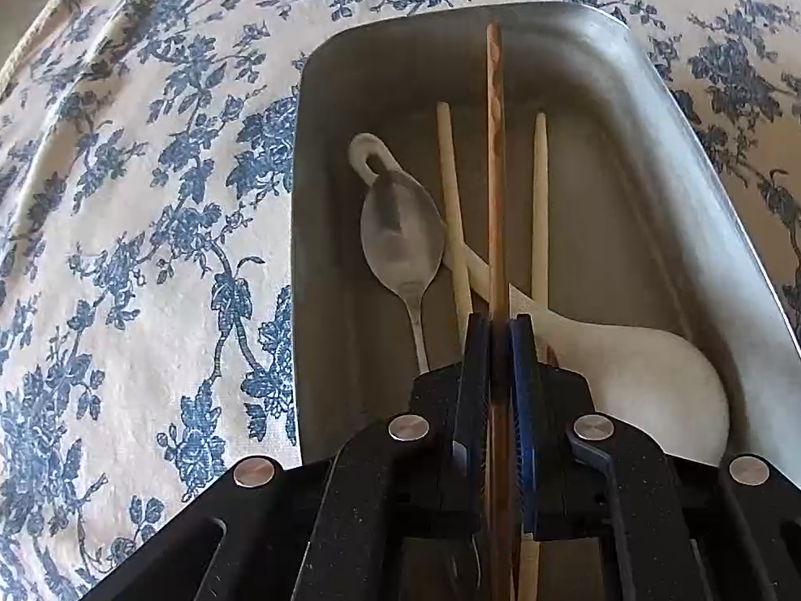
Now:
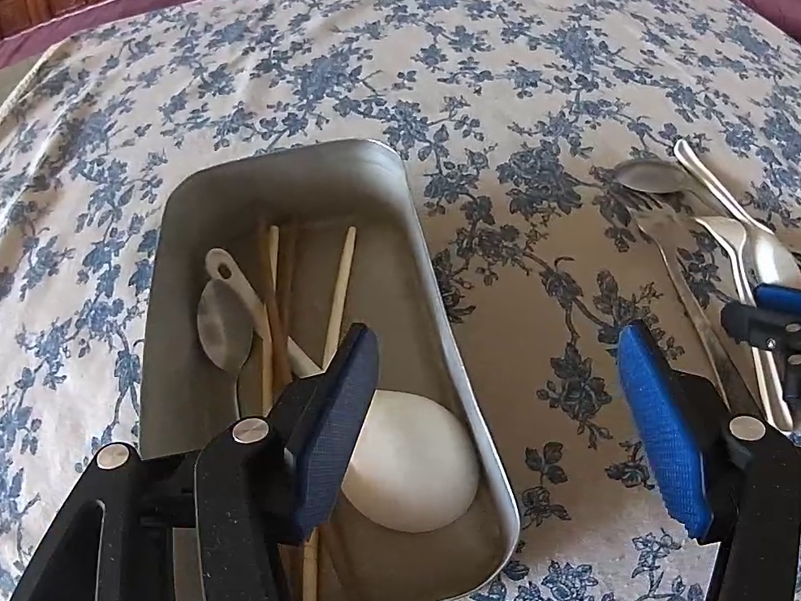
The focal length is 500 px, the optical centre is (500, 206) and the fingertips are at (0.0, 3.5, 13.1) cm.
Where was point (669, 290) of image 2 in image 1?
out of view
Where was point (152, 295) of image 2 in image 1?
[275, 197]
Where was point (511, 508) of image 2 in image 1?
out of view
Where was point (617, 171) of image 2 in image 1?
out of view
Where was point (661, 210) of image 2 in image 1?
out of view
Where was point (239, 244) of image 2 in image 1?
[388, 131]
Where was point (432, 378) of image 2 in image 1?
[655, 304]
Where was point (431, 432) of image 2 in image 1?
[688, 378]
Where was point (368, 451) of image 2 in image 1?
[633, 410]
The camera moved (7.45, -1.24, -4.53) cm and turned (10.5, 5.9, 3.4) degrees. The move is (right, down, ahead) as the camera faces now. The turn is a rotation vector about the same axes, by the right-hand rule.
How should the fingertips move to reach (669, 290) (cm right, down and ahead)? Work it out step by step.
In image 1: out of view, so can't triangulate
Depth by eye ≈ 25.5 cm
Right of the camera ≈ 9.1 cm
Down from the camera ≈ 4.5 cm
Offset = (right, down, depth) − fingertips = (9.1, 4.5, 25.5) − (0.0, 3.5, 13.1) = (9.1, 1.0, 12.4) cm
If I closed now, would that point be between the fingertips? no
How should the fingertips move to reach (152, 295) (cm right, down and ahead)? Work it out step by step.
In image 1: (275, 197)
Lens distortion: too large to triangulate
Depth by eye ≈ 16.7 cm
Right of the camera ≈ -14.3 cm
Down from the camera ≈ 3.7 cm
Offset = (right, down, depth) − fingertips = (-14.3, 3.7, 16.7) − (0.0, 3.5, 13.1) = (-14.3, 0.2, 3.6) cm
If I closed now, would that point be between the fingertips? no
